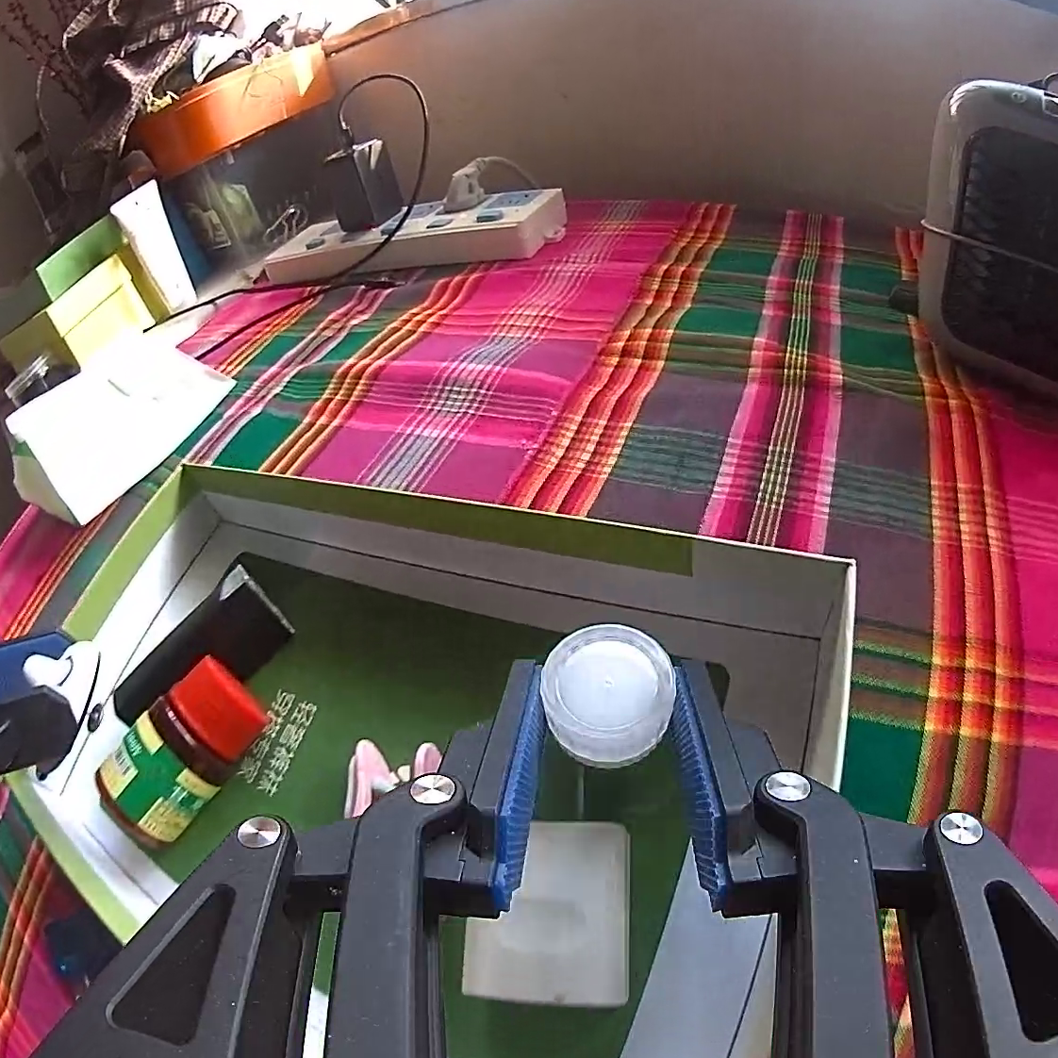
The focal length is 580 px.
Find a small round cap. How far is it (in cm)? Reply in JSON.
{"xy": [607, 680], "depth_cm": 11.7}
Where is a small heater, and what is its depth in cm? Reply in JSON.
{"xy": [1053, 211], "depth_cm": 14.5}
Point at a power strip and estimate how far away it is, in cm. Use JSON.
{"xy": [508, 224], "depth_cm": 32.6}
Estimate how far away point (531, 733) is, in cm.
9.7
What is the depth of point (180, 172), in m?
0.388
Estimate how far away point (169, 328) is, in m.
0.421
